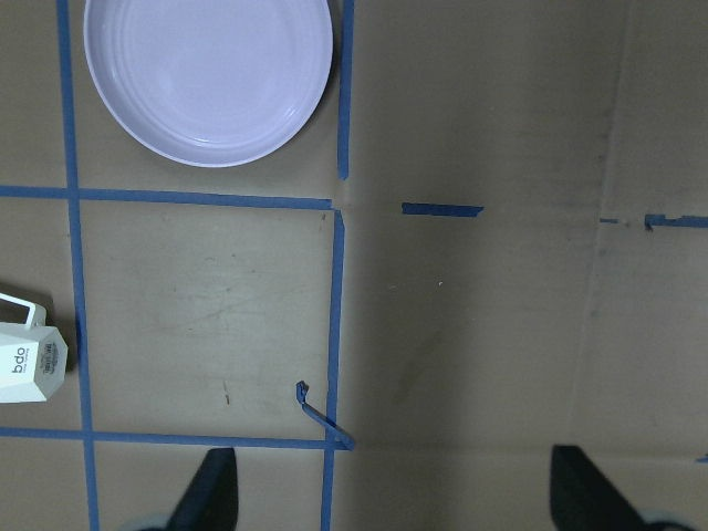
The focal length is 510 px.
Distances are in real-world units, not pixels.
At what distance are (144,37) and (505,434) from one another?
494 mm

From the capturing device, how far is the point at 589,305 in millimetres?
486

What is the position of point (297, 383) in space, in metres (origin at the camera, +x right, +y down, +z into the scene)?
(-0.060, 0.116, 0.499)

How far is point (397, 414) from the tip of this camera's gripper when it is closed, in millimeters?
359

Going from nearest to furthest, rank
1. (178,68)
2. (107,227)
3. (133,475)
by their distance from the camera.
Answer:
(178,68)
(107,227)
(133,475)

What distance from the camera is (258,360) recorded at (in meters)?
0.494

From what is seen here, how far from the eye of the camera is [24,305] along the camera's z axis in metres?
0.478

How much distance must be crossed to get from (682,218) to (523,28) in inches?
8.90

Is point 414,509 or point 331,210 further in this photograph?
point 414,509

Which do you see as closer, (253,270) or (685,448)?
(253,270)

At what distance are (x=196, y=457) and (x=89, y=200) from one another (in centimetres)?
26.9

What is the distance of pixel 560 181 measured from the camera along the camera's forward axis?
46.2 cm

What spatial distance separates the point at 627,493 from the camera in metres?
0.529

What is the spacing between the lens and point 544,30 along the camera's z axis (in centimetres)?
43.5

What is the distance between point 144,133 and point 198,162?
52 millimetres

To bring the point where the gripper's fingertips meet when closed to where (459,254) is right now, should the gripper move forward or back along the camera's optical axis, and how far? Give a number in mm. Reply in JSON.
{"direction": "forward", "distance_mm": 314}

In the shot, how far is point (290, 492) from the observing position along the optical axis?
52.4cm

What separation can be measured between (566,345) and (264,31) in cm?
39.7

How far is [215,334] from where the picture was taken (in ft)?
1.600

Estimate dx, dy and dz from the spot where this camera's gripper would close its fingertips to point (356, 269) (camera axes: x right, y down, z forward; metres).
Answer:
(-0.014, -0.054, 0.316)

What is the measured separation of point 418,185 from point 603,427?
308 mm

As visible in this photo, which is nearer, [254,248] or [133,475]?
[254,248]

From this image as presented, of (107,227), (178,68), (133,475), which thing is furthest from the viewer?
(133,475)

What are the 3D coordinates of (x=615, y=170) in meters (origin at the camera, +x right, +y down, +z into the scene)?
(0.231, -0.084, 0.460)

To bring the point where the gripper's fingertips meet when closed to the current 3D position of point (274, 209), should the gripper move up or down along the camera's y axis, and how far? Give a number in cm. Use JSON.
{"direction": "up", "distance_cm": 10.8}

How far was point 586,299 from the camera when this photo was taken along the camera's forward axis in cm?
48.5

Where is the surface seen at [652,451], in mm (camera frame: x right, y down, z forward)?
(299, 191, 519)
